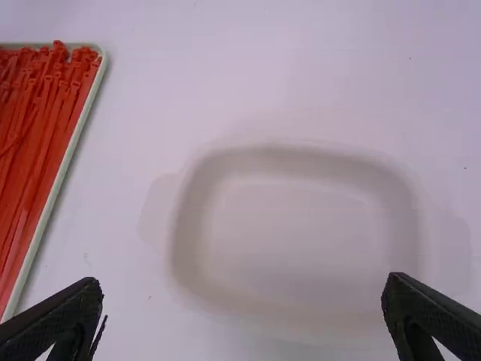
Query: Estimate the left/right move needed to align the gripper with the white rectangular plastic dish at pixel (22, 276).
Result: Just about 204 millimeters to the left.
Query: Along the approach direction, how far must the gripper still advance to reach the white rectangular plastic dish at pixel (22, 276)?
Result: 135 millimeters along the approach axis.
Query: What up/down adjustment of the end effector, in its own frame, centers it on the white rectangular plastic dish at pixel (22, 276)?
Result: Shift 122 millimeters down.
